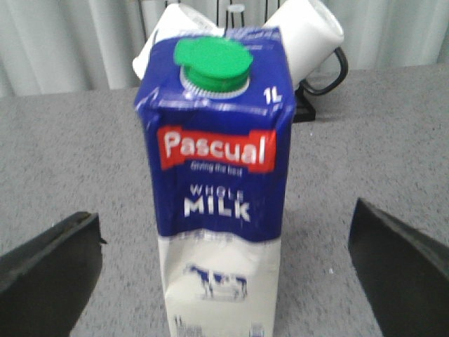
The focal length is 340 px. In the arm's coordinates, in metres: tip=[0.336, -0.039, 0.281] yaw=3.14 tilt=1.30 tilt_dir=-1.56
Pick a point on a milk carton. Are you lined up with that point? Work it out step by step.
Milk carton: at (218, 203)
Where the gripper would land, going straight down: below the image
Error right in the image ~ -0.003 m
Error up in the image ~ 0.054 m
Image right, in the arm's axes = (cos(yaw), sin(yaw)) = (cos(3.14), sin(3.14)) = (-1.000, 0.002)
Image up, in the arm's axes = (-sin(yaw), cos(yaw)) = (-0.002, -1.000)
Move = error right * image right + error up * image up = -0.003 * (-1.000, 0.002) + 0.054 * (-0.002, -1.000) = (0.003, -0.054) m
Goal = tip + move = (0.336, -0.039) + (0.003, -0.054) = (0.339, -0.093) m
Distance to move = sqrt(0.003**2 + (-0.054)**2) = 0.054 m
Lined up (within 0.02 m)? 0.054 >= 0.02, so no
